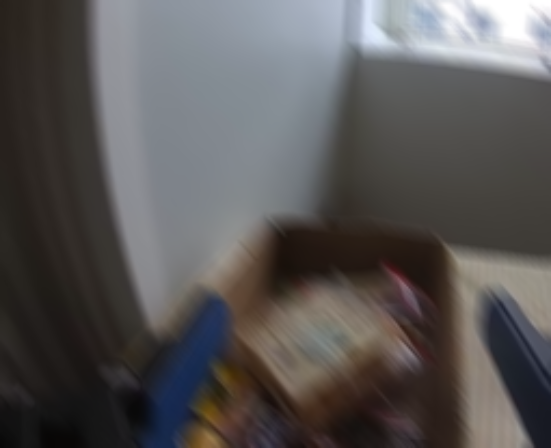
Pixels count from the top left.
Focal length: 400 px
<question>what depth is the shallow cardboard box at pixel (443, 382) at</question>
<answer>about 22.2 centimeters</answer>
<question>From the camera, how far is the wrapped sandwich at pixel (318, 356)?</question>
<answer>about 22.9 centimeters</answer>
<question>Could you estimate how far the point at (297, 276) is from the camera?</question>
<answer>about 39.5 centimeters</answer>
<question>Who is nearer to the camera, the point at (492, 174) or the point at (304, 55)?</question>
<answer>the point at (304, 55)</answer>
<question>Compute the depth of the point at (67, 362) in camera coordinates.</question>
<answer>about 37.2 centimeters</answer>
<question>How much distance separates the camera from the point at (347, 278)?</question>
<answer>about 37.9 centimeters</answer>
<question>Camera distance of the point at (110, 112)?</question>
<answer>about 22.7 centimeters</answer>
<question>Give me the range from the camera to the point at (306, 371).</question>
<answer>about 22.2 centimeters</answer>
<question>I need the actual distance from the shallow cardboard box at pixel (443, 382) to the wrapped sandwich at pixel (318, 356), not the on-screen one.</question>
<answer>about 8.3 centimeters</answer>
